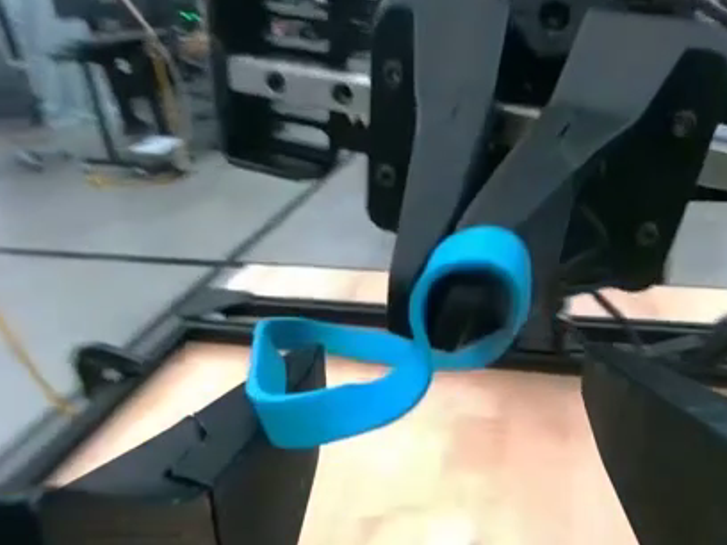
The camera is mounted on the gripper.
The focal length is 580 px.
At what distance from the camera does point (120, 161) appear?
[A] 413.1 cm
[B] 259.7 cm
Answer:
A
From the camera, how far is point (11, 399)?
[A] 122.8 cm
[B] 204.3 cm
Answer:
B
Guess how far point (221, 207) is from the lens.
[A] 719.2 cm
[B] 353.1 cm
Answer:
B
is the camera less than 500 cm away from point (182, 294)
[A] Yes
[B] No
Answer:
A
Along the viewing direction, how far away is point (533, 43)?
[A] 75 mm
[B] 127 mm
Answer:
B
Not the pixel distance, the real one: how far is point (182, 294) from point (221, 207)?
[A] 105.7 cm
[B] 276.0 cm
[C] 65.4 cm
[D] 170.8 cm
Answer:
A
